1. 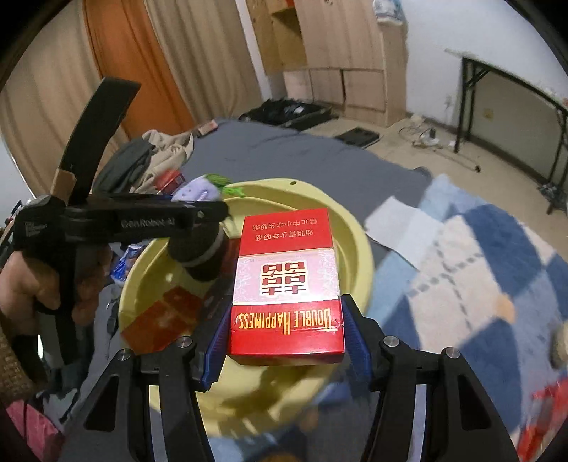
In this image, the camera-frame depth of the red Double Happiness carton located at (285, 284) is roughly 112 mm.
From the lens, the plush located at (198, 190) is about 157 mm away.
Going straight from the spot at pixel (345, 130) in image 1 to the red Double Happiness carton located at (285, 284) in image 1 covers 1796 mm.
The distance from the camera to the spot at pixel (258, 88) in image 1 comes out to 1848 mm.
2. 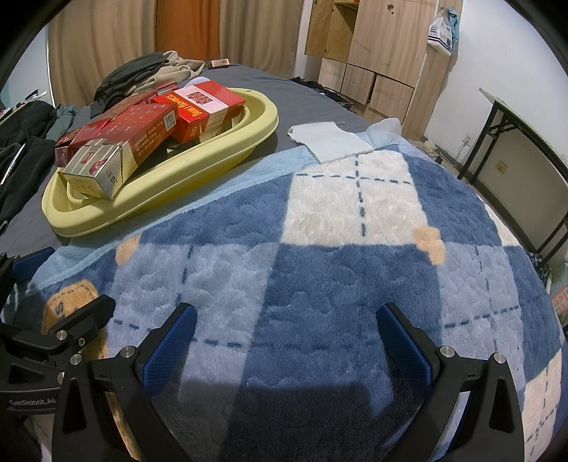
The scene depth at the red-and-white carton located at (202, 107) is 184 mm.
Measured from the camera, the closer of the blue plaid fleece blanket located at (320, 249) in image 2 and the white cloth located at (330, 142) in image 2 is the blue plaid fleece blanket.
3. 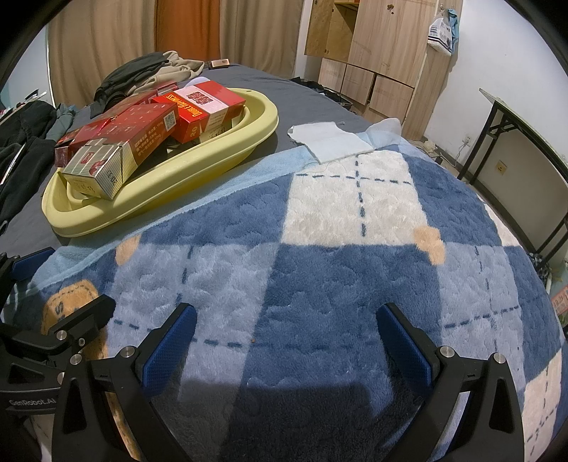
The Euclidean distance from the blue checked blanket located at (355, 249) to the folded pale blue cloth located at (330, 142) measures 138 mm.
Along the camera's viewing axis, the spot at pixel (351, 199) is 165 mm out.
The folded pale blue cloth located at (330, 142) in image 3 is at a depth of 218 mm.
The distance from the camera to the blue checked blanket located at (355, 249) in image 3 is 138 mm.
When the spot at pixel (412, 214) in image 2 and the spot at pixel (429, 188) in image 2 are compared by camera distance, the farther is the spot at pixel (429, 188) in image 2.
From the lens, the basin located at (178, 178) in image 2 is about 157 mm away.
